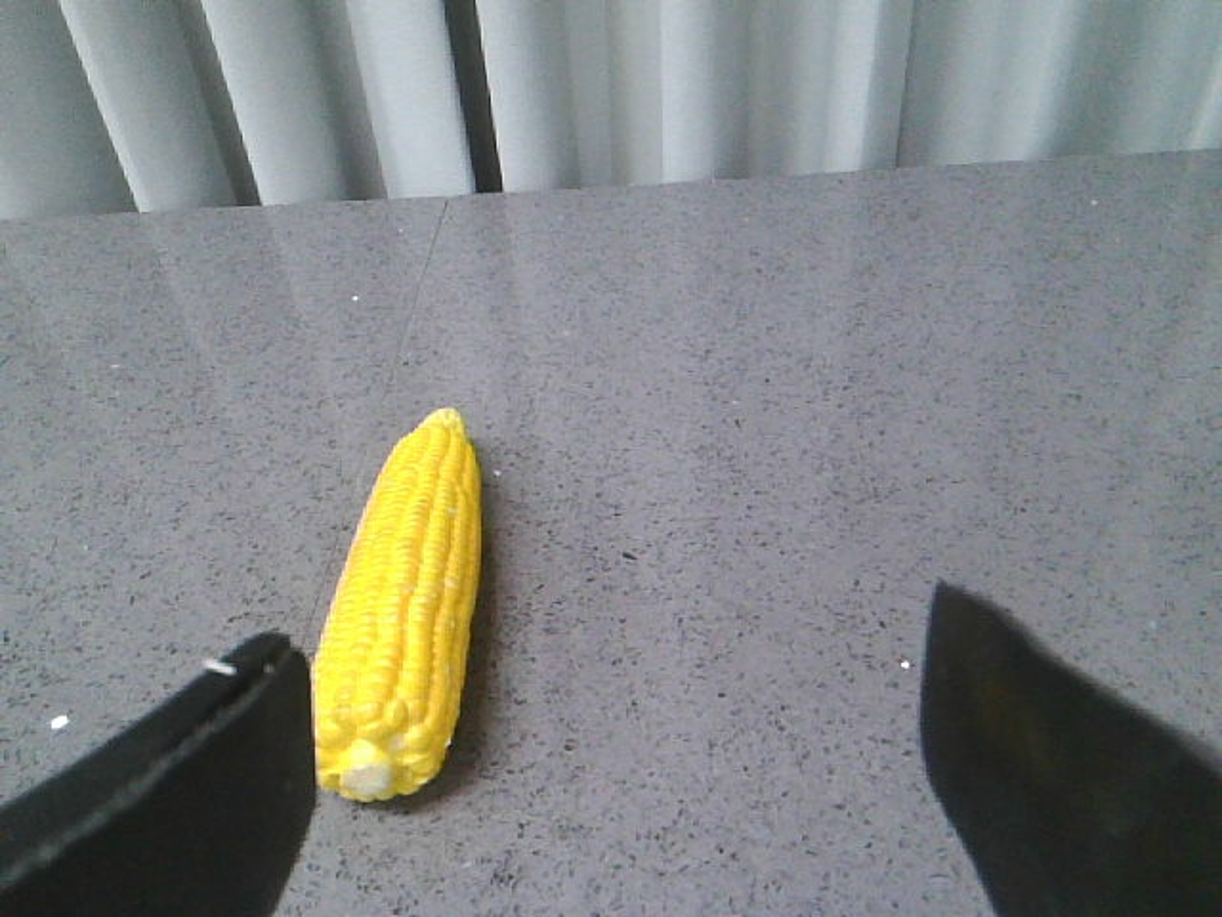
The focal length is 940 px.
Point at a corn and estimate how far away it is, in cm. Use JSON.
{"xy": [392, 648], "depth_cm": 28.7}
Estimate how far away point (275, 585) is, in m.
0.38
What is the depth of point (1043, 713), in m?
0.09
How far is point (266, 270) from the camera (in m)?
0.59
